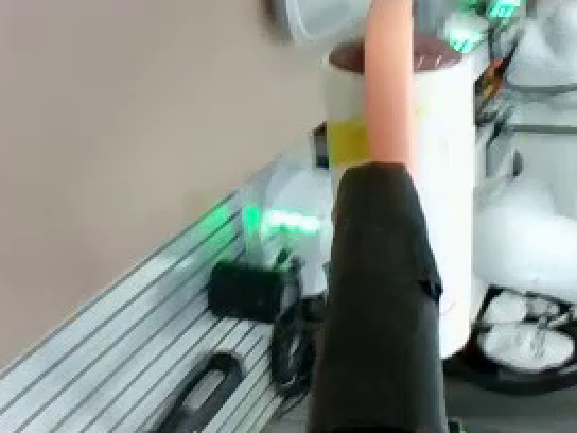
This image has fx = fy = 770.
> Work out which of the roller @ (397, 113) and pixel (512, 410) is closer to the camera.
roller @ (397, 113)
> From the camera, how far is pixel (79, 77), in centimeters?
51.0
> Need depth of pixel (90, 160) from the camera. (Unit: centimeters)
52.8
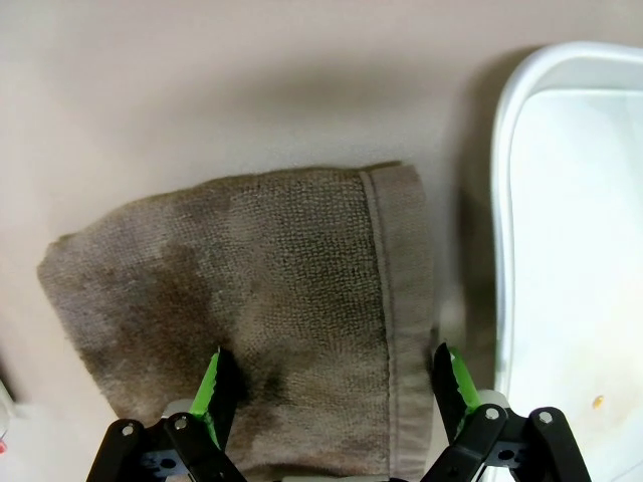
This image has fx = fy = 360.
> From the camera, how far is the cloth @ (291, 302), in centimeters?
13.2
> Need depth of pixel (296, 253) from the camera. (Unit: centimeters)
12.6
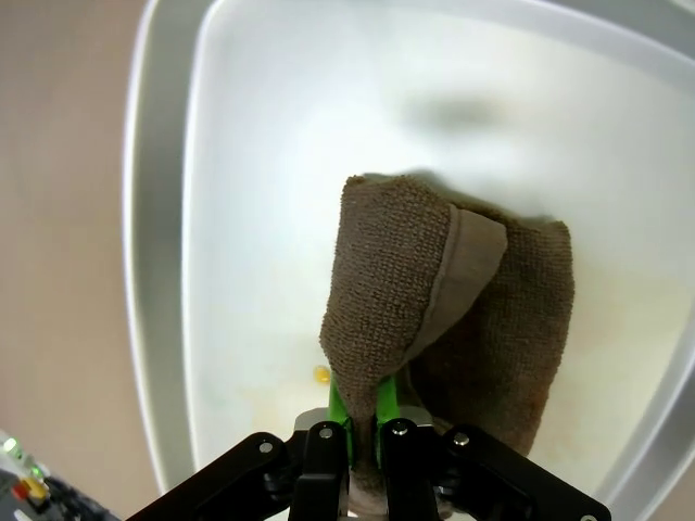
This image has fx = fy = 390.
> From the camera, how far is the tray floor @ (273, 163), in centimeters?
16.1
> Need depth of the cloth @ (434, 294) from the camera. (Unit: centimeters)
11.9
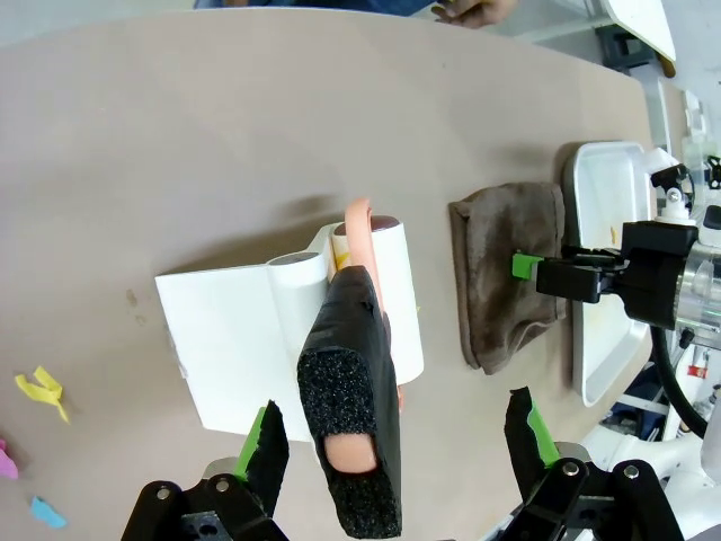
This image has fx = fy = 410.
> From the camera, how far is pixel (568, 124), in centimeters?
44.6
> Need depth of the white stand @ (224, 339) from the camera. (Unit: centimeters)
21.0
